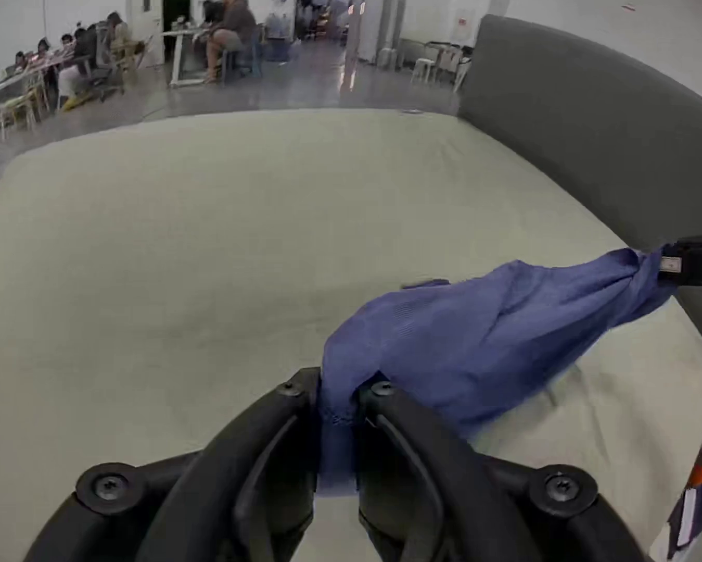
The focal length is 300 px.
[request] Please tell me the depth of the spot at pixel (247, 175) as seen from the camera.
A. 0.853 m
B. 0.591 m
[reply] B.
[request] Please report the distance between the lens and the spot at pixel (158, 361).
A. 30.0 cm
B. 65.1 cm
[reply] A.
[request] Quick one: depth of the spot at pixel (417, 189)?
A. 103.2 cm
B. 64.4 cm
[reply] B.
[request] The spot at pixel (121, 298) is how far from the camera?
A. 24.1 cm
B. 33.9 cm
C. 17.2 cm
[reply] B.
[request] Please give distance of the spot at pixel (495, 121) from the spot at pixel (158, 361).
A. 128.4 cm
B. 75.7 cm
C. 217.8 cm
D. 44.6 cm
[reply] A.
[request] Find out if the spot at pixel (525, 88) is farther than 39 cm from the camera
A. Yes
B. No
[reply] A.
